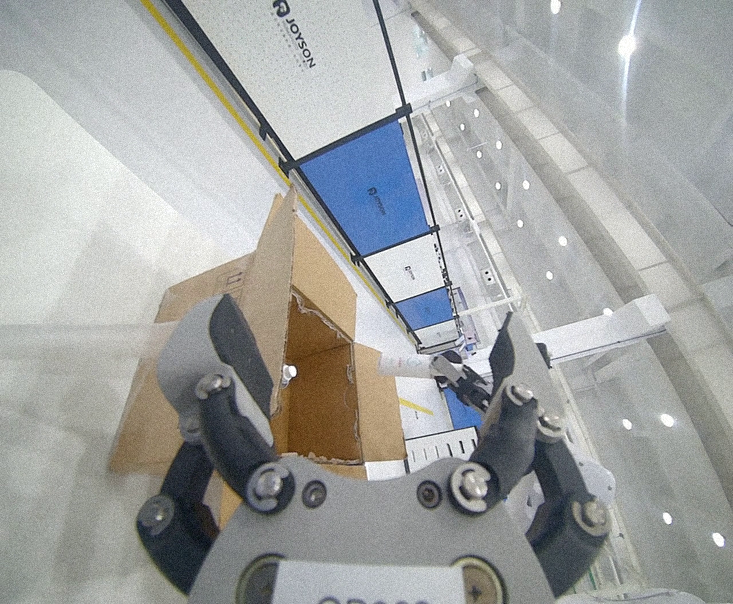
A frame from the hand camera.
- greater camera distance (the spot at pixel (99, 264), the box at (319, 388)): the box at (319, 388)
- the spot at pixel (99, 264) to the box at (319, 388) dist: 0.40 m
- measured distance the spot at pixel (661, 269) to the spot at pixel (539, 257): 2.38 m
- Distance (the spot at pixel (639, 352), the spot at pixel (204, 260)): 7.18 m
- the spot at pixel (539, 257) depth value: 6.51 m
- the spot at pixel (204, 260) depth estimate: 0.47 m
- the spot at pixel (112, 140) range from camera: 0.97 m
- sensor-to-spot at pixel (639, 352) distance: 5.00 m
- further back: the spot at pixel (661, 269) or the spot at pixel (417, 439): the spot at pixel (661, 269)
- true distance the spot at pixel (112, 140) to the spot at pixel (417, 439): 3.36 m
